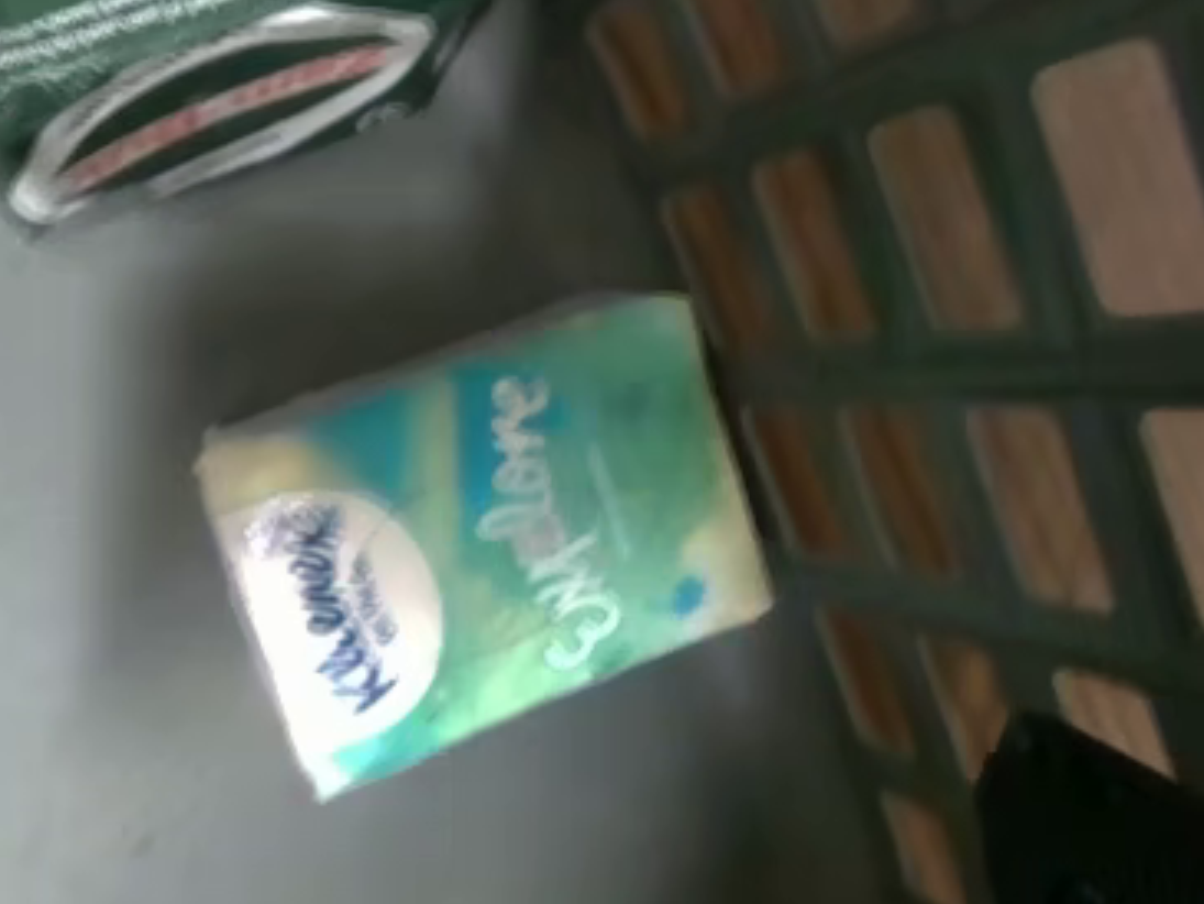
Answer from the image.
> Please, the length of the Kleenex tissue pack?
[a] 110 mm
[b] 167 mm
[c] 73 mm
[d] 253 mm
[c] 73 mm
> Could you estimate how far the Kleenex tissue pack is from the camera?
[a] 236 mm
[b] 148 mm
[b] 148 mm
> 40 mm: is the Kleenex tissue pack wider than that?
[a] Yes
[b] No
[a] Yes
